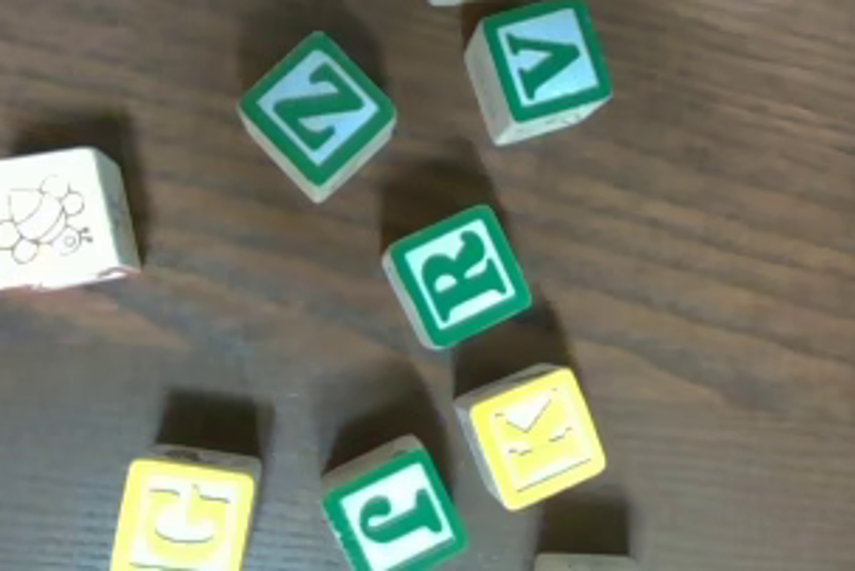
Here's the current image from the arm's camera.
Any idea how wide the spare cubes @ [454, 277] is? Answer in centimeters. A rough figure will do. About 3 centimeters
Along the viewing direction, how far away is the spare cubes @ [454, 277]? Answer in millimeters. About 240 millimeters
